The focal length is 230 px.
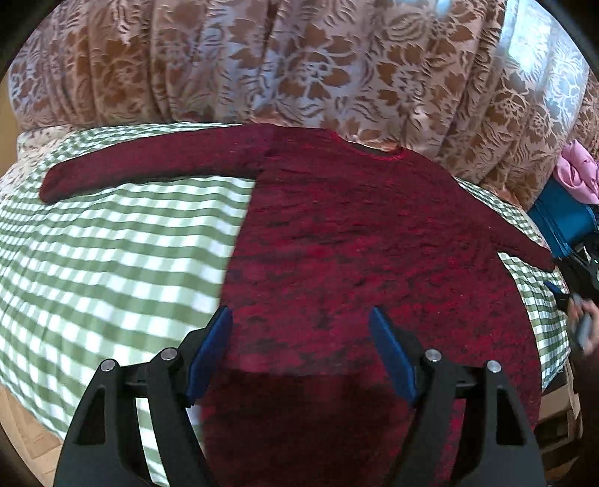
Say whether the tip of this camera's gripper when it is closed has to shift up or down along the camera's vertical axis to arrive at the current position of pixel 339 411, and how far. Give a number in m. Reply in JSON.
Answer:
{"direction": "down", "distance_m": 0.068}

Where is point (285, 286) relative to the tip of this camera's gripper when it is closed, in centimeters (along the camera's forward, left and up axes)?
(4.2, 0.9, 0.8)

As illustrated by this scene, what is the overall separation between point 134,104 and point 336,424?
0.642 meters

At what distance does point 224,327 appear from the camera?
9.9 centimetres

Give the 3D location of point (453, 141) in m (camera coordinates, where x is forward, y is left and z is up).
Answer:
(0.428, -0.382, 0.269)

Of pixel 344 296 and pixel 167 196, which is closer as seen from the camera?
pixel 344 296

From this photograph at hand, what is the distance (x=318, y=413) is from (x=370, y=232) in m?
0.182

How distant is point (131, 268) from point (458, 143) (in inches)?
27.74

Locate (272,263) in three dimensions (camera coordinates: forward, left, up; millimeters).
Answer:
(184, 21, -10)

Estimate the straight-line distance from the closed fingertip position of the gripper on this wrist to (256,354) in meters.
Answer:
0.043

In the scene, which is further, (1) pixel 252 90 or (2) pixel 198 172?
(1) pixel 252 90

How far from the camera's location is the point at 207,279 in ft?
0.597

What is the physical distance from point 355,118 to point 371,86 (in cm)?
9.4

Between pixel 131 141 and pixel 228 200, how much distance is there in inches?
9.44

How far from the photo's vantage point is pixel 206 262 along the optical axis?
7.50 inches

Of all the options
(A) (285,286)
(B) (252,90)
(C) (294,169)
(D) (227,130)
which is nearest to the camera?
(A) (285,286)

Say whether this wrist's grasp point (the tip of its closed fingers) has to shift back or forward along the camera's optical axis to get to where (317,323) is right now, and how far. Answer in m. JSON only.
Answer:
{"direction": "forward", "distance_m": 0.027}

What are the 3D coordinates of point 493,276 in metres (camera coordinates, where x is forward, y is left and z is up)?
(0.249, -0.289, -0.039)

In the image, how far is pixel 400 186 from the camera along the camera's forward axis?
1.077 feet

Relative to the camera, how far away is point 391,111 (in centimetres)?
42.4

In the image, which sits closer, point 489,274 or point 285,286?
point 285,286

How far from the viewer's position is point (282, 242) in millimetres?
201

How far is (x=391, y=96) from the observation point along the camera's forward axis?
1.286ft

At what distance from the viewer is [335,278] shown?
0.187m

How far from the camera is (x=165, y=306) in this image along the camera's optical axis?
0.504 feet

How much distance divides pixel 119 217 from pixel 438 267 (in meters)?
0.372

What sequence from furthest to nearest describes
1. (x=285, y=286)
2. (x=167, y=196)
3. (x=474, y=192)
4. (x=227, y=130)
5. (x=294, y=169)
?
(x=474, y=192) > (x=227, y=130) > (x=294, y=169) > (x=167, y=196) > (x=285, y=286)
